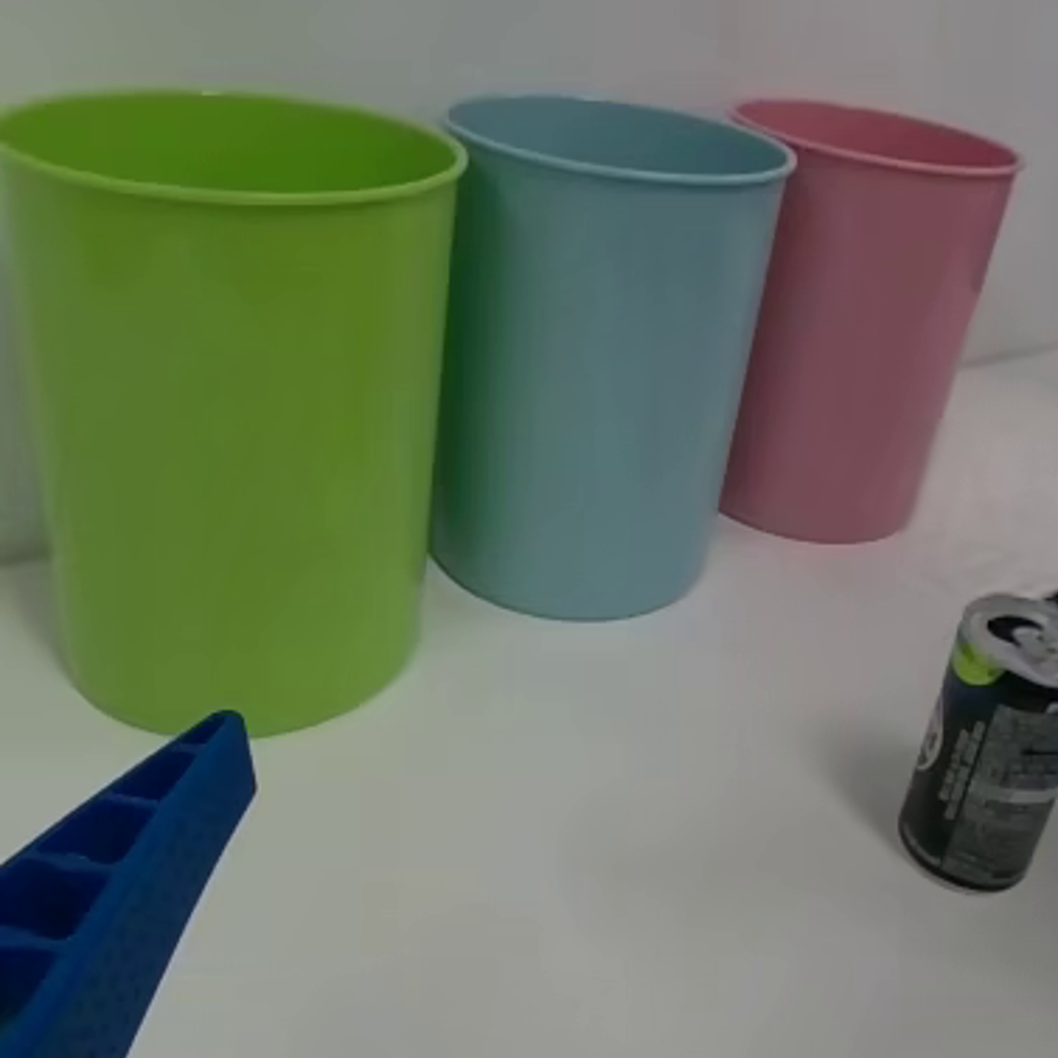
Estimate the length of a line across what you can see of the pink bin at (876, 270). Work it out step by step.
Physical size ≈ 25.3 cm
Edges: (863, 539), (879, 113)
Size in pixels = √((879 − 863)² + (539 − 113)²) = 426 px
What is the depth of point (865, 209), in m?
0.547
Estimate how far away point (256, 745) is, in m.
0.423
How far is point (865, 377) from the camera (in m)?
0.589
